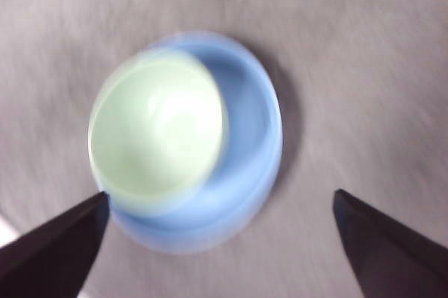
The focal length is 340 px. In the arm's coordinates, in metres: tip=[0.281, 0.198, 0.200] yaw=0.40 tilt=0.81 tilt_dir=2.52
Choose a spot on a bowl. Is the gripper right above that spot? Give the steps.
Bowl: at (156, 138)
Where the gripper would land: (323, 214)
Error right in the picture ≈ -0.152 m
Error up in the picture ≈ 0.073 m
Picture right, in the arm's axes = (cos(yaw), sin(yaw)) = (cos(0.40), sin(0.40)) = (0.921, 0.389)
Picture up, in the arm's axes = (-sin(yaw), cos(yaw)) = (-0.389, 0.921)
Move = error right * picture right + error up * picture up = -0.152 * (0.921, 0.389) + 0.073 * (-0.389, 0.921) = (-0.168, 0.008) m
Target = tip + move = (0.281, 0.198) + (-0.168, 0.008) = (0.113, 0.206) m
Distance to move = sqrt((-0.168)^2 + 0.008^2) = 0.168 m
Lined up (within 0.02 m)? 0.168 >= 0.02, so no
